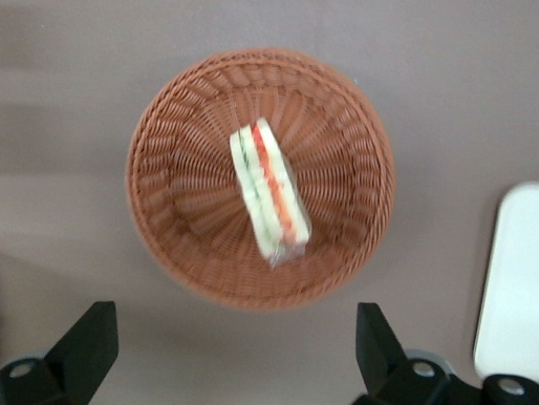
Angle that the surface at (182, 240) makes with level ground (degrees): 55
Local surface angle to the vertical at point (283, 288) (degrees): 38
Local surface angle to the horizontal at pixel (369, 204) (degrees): 64
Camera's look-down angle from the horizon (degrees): 74
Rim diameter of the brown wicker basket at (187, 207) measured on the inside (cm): 27.4
